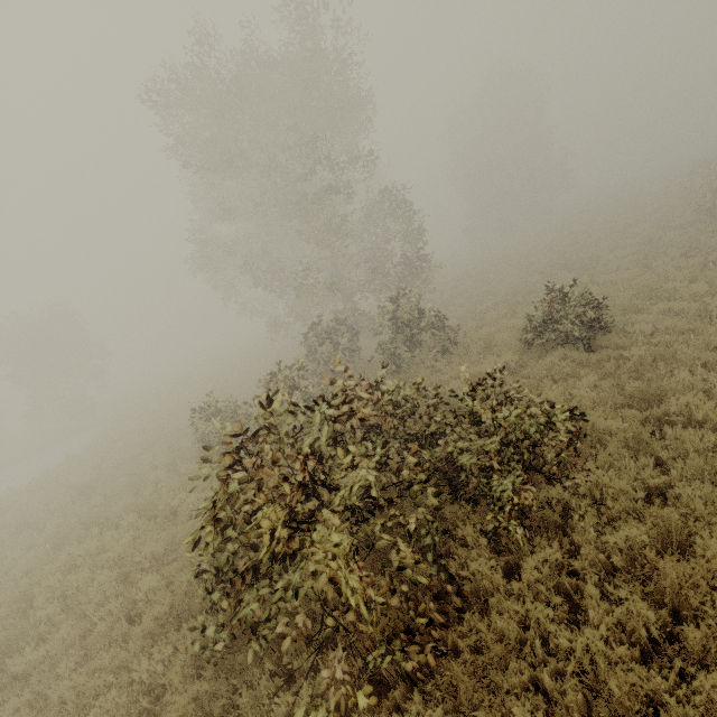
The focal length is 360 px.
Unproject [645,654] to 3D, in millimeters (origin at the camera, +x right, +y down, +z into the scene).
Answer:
(3026, 3121, 3775)

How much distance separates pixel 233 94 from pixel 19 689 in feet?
69.2

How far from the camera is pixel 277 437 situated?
521 centimetres

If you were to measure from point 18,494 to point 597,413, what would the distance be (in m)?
24.5

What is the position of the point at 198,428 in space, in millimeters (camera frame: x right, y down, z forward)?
(-5452, 2391, 12242)

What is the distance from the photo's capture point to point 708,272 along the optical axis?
11086 millimetres

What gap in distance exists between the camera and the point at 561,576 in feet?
15.0

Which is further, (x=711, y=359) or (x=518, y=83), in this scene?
(x=518, y=83)

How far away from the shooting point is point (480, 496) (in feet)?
20.2

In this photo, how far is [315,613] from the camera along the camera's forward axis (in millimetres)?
5738

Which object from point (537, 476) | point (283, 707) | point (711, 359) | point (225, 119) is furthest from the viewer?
point (225, 119)

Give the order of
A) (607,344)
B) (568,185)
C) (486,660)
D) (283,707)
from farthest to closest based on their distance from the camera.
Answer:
1. (568,185)
2. (607,344)
3. (283,707)
4. (486,660)

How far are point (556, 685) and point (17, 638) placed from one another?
9824 millimetres

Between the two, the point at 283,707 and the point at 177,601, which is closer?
the point at 283,707

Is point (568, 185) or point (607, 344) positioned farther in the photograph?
point (568, 185)

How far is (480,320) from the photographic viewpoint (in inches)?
619

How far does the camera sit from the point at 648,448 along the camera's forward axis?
5.98 metres

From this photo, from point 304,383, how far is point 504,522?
7.86m

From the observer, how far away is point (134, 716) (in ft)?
16.1

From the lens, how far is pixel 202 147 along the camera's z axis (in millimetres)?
17891
